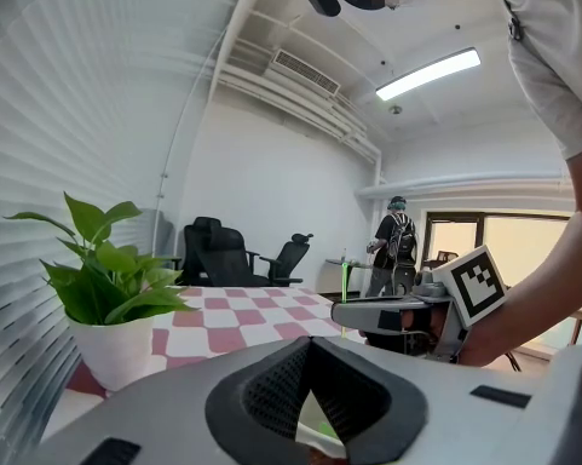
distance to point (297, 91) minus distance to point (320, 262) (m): -0.89
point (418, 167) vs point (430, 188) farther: point (418, 167)
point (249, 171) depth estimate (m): 2.32
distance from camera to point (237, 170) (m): 2.24
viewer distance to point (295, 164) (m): 2.63
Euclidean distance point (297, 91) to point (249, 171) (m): 1.17
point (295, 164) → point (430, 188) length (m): 1.95
